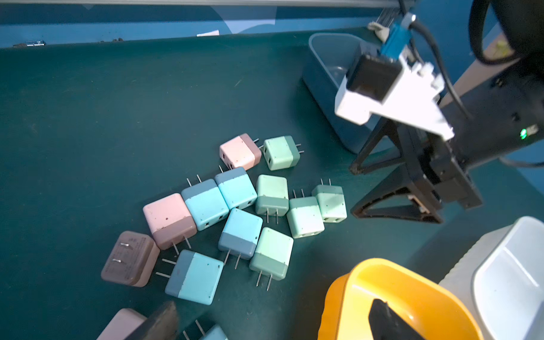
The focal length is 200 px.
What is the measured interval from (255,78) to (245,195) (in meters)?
0.230

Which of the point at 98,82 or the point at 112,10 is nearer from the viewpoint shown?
the point at 98,82

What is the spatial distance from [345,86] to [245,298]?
21.2 centimetres

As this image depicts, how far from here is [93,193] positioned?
8.71 inches

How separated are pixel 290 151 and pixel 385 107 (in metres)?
0.151

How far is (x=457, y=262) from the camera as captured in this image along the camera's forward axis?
0.947ft

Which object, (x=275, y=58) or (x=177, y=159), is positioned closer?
(x=177, y=159)

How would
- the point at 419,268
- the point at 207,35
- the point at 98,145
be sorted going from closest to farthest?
the point at 98,145 → the point at 419,268 → the point at 207,35

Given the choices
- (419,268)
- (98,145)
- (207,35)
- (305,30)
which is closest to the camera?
(98,145)

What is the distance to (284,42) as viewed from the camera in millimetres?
460

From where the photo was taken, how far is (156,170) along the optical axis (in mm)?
251

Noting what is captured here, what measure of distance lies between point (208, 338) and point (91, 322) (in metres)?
0.106

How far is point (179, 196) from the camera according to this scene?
21.9cm

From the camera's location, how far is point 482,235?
0.339 metres

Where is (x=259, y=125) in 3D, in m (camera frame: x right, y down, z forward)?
(-0.020, -0.065, 0.328)

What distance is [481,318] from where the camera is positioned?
7.92 inches

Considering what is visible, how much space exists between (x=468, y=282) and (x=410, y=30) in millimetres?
266

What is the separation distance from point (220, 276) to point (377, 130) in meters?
0.222

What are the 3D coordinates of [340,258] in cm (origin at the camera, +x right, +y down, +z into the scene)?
(9.0, 11.0, 25.6)

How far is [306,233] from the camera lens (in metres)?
0.243

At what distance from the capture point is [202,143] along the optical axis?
0.285 m

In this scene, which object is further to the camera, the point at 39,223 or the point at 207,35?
the point at 207,35

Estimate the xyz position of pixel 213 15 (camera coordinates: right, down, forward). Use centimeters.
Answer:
(-11.0, -27.3, 40.6)
